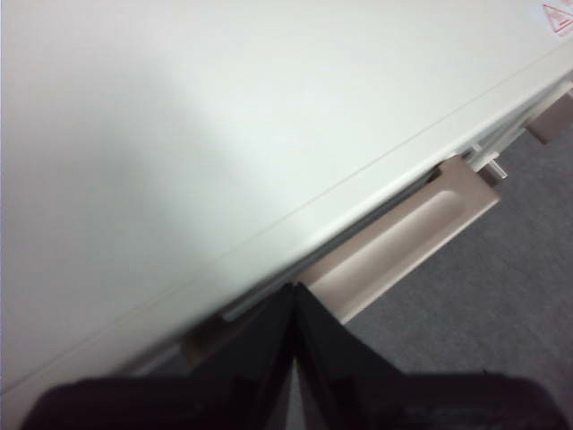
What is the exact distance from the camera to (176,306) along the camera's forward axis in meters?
0.122

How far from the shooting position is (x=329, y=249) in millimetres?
156

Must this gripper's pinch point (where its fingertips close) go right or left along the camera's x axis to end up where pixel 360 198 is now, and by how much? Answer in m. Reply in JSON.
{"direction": "right", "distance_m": 0.022}

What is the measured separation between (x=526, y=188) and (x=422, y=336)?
0.198 metres

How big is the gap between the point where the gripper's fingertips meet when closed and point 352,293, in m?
0.030

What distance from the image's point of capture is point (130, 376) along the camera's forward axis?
4.71 inches

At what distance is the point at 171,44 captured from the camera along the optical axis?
162 mm

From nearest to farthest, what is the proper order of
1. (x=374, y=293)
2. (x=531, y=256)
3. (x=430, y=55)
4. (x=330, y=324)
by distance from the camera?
1. (x=330, y=324)
2. (x=374, y=293)
3. (x=430, y=55)
4. (x=531, y=256)

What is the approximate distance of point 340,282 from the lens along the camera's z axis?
147 mm

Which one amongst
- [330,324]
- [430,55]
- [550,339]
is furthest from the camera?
[550,339]

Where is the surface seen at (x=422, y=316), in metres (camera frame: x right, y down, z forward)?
(0.108, 0.085, 0.341)

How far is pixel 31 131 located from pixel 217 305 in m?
0.091

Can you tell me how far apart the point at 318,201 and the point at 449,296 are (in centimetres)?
25.9

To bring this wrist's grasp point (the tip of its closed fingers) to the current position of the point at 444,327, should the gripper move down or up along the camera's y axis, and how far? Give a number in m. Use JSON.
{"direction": "down", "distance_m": 0.064}

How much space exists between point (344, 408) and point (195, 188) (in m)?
0.095

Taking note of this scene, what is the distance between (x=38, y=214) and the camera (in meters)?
0.131

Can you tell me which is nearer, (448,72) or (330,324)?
(330,324)

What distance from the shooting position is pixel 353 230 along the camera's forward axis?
6.25 inches

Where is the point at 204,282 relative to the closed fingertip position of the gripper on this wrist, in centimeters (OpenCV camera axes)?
(-2.8, -0.9, 0.2)

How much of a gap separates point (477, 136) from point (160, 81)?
0.126 metres

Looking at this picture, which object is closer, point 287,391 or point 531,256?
point 287,391

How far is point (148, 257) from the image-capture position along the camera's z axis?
127 mm

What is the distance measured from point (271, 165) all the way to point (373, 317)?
0.752ft

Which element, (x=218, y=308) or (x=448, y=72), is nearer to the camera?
(x=218, y=308)

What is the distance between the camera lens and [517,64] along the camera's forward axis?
17.2 centimetres

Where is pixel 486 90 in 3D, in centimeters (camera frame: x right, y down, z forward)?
(7.8, -5.0, 16.4)

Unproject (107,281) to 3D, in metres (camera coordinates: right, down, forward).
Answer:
(-0.056, 0.020, 0.124)
